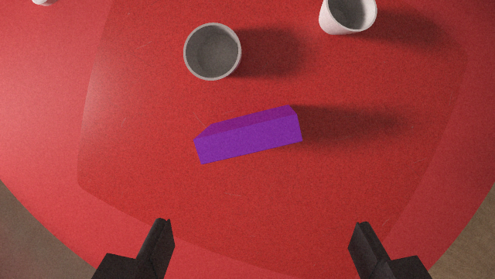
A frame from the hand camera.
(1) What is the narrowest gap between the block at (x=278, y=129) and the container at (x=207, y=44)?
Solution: ~4.2cm
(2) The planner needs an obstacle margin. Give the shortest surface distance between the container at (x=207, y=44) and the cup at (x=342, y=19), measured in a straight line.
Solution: ~7.8cm
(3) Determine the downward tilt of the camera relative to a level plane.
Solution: ~75°
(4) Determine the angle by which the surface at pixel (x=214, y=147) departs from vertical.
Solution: ~90°
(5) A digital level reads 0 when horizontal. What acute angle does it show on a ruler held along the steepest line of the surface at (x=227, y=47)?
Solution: ~0°
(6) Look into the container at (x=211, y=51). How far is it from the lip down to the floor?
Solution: ~3.0cm
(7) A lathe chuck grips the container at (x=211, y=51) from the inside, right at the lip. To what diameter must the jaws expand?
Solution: ~4.9cm
